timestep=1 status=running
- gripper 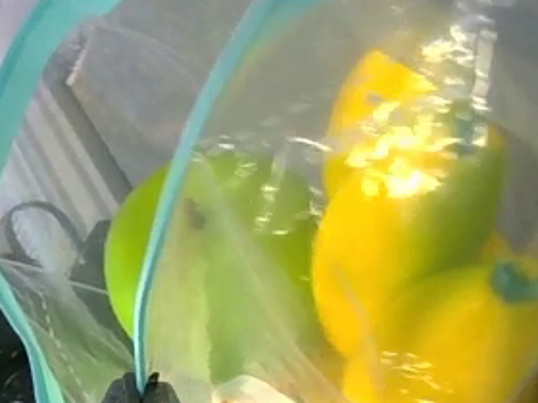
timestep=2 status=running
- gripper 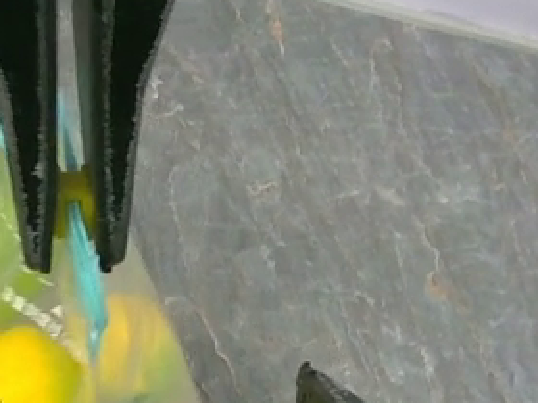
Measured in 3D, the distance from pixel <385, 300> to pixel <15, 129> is 432 millimetres.
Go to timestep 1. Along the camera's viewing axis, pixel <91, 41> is 606 millimetres out.
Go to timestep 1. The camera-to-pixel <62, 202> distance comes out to 608 millimetres.
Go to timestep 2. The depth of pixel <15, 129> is 122 millimetres.
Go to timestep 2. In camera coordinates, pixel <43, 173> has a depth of 129 millimetres.
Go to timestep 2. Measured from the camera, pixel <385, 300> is 530 millimetres away.
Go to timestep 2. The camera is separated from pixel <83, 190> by 137 millimetres.
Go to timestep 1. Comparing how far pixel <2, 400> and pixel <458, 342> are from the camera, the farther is pixel <2, 400>.
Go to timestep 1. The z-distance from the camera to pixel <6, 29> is 657 millimetres.
